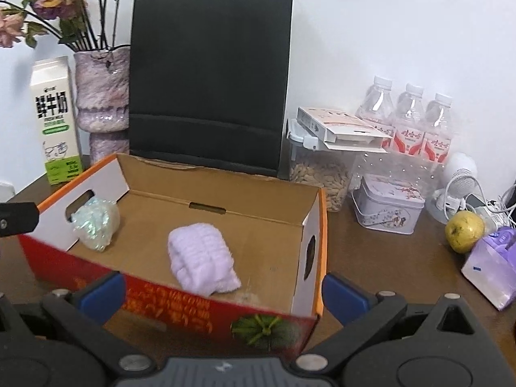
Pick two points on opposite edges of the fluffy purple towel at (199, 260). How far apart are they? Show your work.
True span ≈ 6.8 cm
Endpoints: (171, 270), (229, 251)
Span in the image = √((229 - 171)² + (270 - 251)²) = 61 px
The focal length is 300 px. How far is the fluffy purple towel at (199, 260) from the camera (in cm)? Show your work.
Distance from the camera = focal length × true span / span in the image = 300 × 6.8 / 61 = 33.4 cm
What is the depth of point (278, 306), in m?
0.31
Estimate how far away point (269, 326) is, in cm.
22.8
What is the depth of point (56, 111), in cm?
44.8
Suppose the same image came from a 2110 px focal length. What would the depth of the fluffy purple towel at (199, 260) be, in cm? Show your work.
Distance from the camera = focal length × true span / span in the image = 2110 × 6.8 / 61 = 235.2 cm
